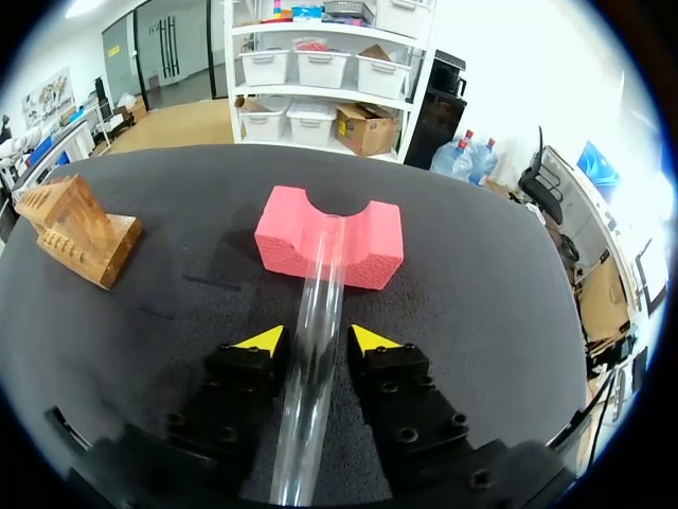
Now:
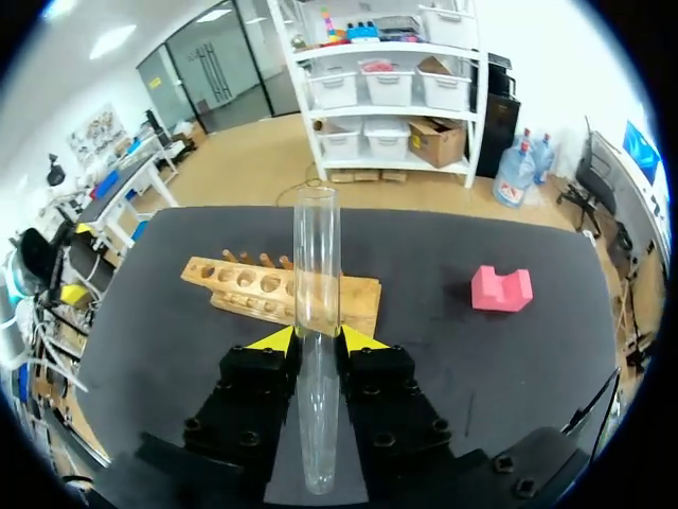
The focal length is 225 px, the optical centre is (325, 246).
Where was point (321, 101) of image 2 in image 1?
[248, 77]
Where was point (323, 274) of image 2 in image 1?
moved
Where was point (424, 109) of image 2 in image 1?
[354, 94]
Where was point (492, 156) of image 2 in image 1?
[425, 151]
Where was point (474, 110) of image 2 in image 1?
[410, 101]
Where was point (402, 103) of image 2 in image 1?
[331, 85]
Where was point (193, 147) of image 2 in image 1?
[131, 123]
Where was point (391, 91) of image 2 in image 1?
[321, 72]
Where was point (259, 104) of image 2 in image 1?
[204, 85]
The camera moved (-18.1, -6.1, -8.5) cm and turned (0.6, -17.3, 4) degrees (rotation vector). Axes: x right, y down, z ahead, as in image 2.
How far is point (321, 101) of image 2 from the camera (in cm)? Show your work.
In image 1: (248, 77)
Lens distortion: too large to triangulate
Depth by eye ≈ 118.8 cm
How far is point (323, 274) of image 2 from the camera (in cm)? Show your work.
In image 1: it moved, so can't triangulate
Depth by eye ≈ 10.3 cm
